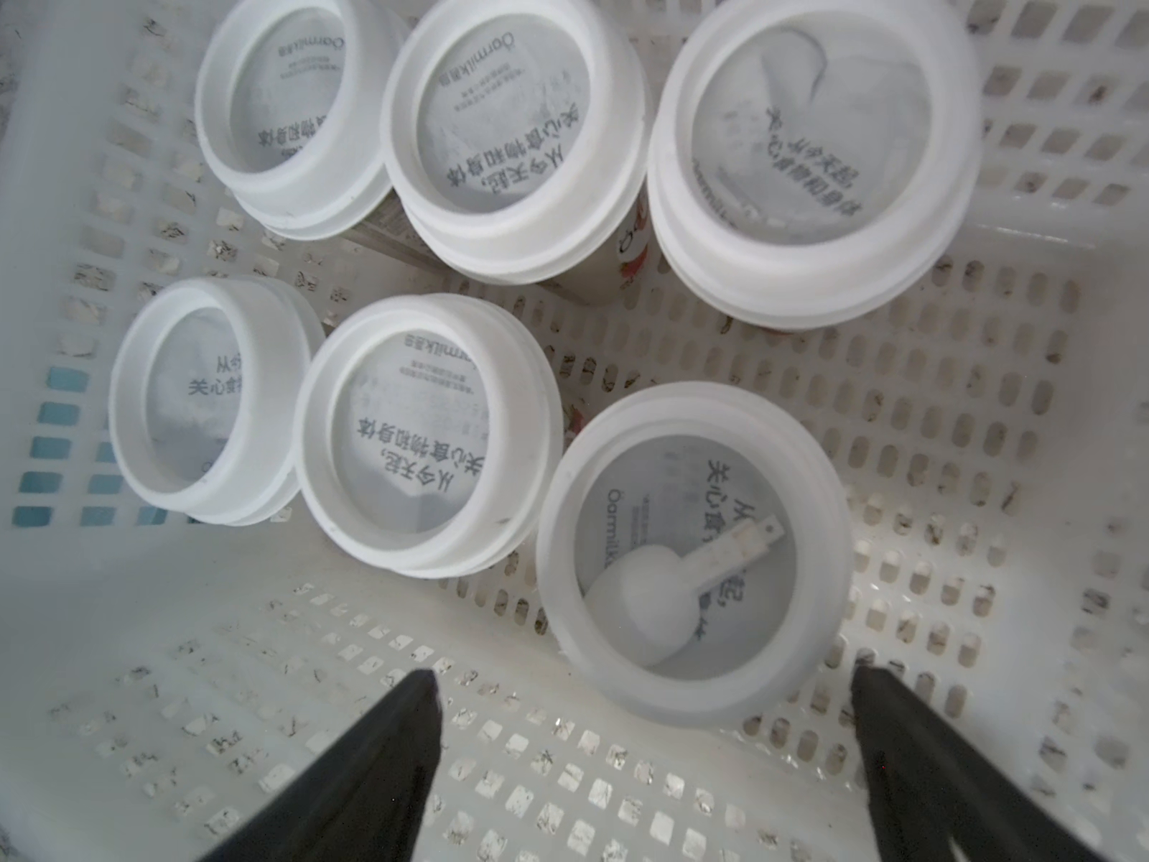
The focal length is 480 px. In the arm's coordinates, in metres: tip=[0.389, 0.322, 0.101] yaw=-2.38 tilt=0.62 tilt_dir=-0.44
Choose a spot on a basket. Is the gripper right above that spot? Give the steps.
Basket: pixel (1137, 358)
Where the gripper would land: (642, 695)
Gap right in the image ≈ 0.134 m
Gap up in the image ≈ 0.075 m
Image right, in the arm's axes = (cos(yaw), sin(yaw)) = (cos(-2.38), sin(-2.38)) = (-0.724, -0.690)
Image up, in the arm's axes = (-sin(yaw), cos(yaw)) = (0.690, -0.724)
Move = gap right * image right + gap up * image up = 0.134 * (-0.724, -0.690) + 0.075 * (0.690, -0.724) = (-0.045, -0.147) m
Goal = tip + move = (0.389, 0.322) + (-0.045, -0.147) = (0.344, 0.175) m
Length of the move = sqrt((-0.045)^2 + (-0.147)^2) = 0.154 m
Lined up (within 0.02 m)? 0.154 >= 0.02, so no
